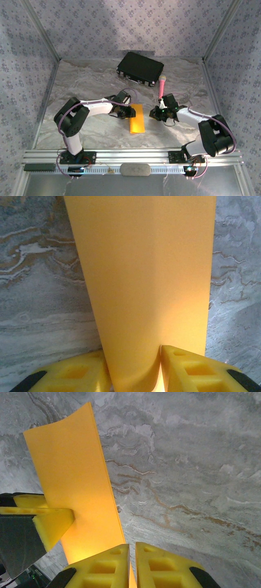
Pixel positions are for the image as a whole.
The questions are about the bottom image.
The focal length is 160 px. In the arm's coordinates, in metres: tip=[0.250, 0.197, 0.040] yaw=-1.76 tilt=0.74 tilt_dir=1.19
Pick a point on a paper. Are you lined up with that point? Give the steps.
Paper: pixel (73, 474)
Going straight down, the gripper lands at: (158, 531)
Error right in the image ≈ -0.090 m
Error up in the image ≈ 0.032 m
Image right, in the arm's axes = (cos(yaw), sin(yaw)) = (cos(-1.76), sin(-1.76)) = (-0.188, -0.982)
Image up, in the arm's axes = (-sin(yaw), cos(yaw)) = (0.982, -0.188)
Move = error right × image right + error up × image up = -0.090 × (-0.188, -0.982) + 0.032 × (0.982, -0.188) = (0.048, 0.082) m
New position = tip + move = (0.250, 0.197) + (0.048, 0.082) = (0.298, 0.279) m
Distance to move = √(0.048² + 0.082²) = 0.095 m
Lined up (within 0.02 m)? 0.095 ≥ 0.02, so no
